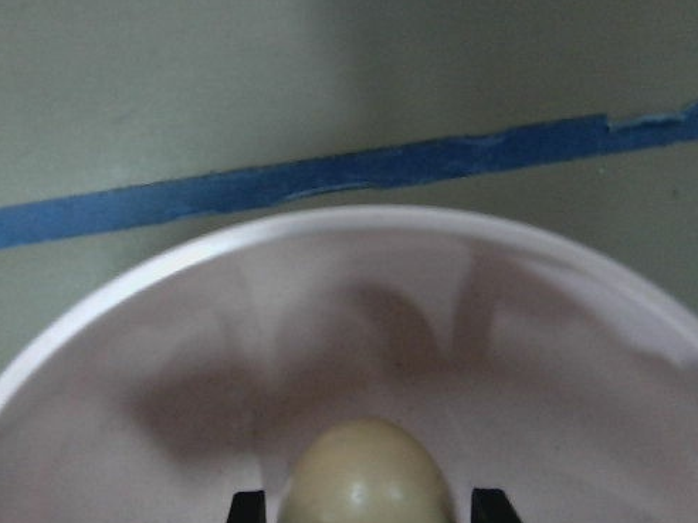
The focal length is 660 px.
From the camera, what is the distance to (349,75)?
0.517 ft

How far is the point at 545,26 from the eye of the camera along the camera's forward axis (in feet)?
0.522

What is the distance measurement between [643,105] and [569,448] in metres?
0.085

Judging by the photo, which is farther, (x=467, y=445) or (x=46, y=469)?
(x=467, y=445)

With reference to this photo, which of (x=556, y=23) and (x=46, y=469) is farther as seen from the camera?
(x=556, y=23)

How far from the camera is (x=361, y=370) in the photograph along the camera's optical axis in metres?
0.164

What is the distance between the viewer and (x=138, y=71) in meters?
0.153

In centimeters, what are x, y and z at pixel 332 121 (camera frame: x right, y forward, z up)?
(-0.4, 15.9, 3.3)

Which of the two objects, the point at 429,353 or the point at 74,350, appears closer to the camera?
the point at 74,350

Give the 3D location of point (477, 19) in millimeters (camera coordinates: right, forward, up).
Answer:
(30, 157, 56)

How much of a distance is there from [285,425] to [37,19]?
113 millimetres

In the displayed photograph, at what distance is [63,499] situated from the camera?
129mm

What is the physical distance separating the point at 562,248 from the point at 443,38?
5.8 cm

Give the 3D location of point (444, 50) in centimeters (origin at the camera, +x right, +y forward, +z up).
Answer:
(2.2, 15.8, 4.9)

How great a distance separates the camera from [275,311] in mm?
153

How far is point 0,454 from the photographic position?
0.103 m

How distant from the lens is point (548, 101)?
0.162 metres

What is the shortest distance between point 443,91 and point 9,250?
112 millimetres

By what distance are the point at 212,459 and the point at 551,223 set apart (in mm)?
103

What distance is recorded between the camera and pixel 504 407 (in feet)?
0.538

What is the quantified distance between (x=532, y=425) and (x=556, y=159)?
0.215 feet
